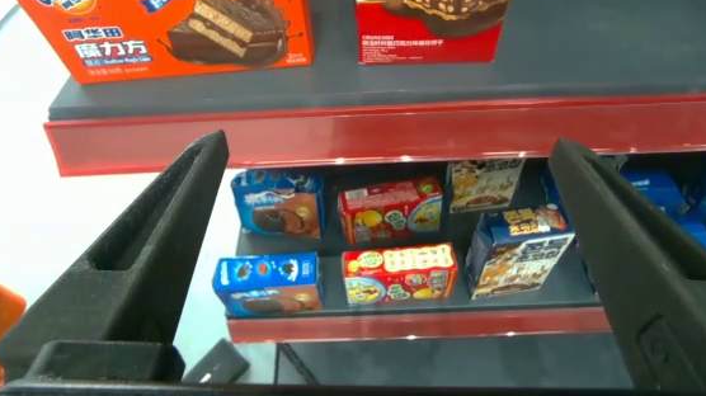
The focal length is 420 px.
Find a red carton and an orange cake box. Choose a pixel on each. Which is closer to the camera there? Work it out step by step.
Red carton: at (387, 211), depth ≈ 60.9 cm
Orange cake box: at (161, 8), depth ≈ 25.8 cm
Comparison: 25.8 < 60.9
Closer to the camera: orange cake box
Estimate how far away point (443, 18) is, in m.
0.27
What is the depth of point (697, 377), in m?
0.07
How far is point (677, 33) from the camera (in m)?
0.32
